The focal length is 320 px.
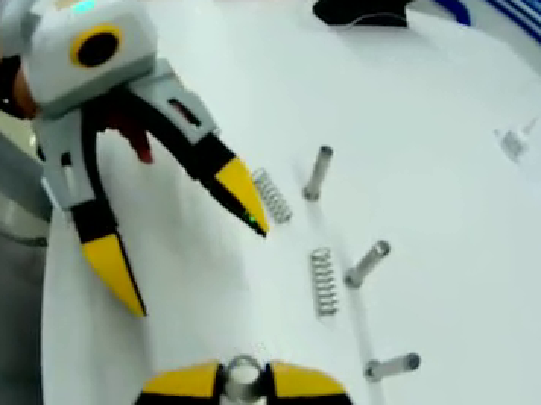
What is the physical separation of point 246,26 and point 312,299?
1.478 feet

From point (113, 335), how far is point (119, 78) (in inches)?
6.92

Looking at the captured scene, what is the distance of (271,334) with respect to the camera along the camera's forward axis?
8.44 inches

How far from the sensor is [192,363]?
0.20 m

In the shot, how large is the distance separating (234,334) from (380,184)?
200 mm

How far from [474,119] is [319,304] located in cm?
39.7

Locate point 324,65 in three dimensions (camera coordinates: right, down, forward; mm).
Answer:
(80, -196, 426)

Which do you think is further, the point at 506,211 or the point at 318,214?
the point at 506,211

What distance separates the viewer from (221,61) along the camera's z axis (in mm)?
405

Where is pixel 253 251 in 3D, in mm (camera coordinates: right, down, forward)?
(-14, 38, 250)

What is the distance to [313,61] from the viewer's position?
43.1 centimetres

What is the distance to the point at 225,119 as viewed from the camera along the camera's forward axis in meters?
0.34

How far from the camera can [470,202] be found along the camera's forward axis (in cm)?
31.3

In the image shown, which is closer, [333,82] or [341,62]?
[333,82]

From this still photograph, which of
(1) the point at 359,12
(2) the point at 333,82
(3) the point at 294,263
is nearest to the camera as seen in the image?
(3) the point at 294,263

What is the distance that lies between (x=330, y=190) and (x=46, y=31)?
25.6 cm

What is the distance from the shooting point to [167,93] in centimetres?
18.1

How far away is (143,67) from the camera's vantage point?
0.552ft

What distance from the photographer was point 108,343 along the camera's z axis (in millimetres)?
193

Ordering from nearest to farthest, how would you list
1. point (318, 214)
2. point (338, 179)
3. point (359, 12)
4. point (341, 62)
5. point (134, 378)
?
1. point (134, 378)
2. point (318, 214)
3. point (338, 179)
4. point (341, 62)
5. point (359, 12)

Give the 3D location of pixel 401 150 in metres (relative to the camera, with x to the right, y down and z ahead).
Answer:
(0.151, -0.059, 0.341)

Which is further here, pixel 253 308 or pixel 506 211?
pixel 506 211

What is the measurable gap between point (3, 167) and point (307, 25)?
514 mm
